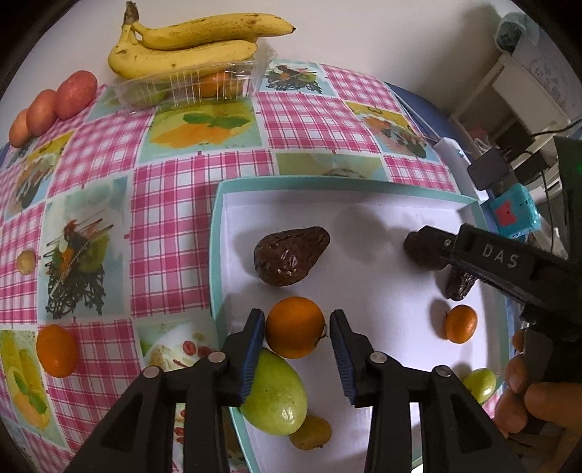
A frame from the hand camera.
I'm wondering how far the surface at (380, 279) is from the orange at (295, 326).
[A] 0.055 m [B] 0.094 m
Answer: B
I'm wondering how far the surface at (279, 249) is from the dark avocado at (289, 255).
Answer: 0.007 m
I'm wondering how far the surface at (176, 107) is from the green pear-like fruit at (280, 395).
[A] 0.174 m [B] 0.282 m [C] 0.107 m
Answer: B
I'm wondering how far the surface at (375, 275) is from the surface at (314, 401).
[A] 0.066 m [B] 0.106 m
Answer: B
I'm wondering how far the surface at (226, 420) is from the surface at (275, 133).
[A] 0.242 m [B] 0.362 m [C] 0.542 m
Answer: A
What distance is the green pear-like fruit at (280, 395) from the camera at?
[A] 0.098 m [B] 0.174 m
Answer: A
